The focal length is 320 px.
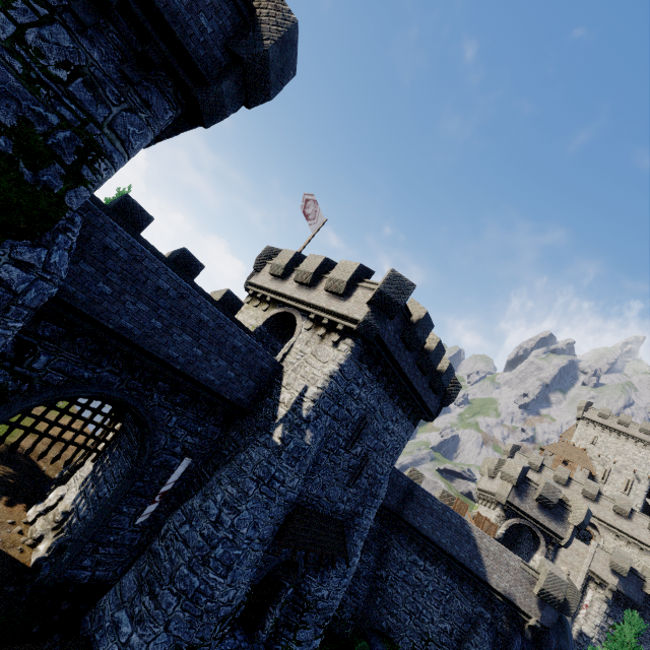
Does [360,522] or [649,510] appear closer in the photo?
[360,522]

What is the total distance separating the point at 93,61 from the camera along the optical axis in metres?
6.31

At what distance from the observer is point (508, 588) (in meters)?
21.7

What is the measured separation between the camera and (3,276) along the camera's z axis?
6.25 meters

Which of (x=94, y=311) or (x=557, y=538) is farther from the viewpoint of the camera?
(x=557, y=538)

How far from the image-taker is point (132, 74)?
6.61 metres

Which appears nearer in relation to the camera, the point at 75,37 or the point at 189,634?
the point at 75,37

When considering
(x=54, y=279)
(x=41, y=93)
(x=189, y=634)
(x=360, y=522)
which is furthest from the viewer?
(x=360, y=522)

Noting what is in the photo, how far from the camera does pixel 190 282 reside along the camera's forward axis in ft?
49.4

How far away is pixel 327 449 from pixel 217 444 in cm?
498

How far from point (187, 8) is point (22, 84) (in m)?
3.50

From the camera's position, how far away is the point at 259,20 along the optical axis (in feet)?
24.7

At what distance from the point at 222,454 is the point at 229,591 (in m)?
4.78

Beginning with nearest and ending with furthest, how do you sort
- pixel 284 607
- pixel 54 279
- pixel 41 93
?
pixel 41 93 < pixel 54 279 < pixel 284 607

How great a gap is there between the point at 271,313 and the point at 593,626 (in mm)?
43529

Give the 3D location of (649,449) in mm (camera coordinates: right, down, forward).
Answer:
(48237, 18495, 48312)

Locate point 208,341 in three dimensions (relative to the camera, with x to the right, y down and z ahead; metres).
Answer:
(-4.48, 0.65, 12.53)

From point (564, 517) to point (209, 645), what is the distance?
2806 centimetres

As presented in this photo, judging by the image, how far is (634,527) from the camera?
36156 mm

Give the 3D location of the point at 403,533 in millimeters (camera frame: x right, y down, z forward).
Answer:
(5741, 15222, 23703)

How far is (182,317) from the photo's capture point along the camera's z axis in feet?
38.1

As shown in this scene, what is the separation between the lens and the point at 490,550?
73.9ft

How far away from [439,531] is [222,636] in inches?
629
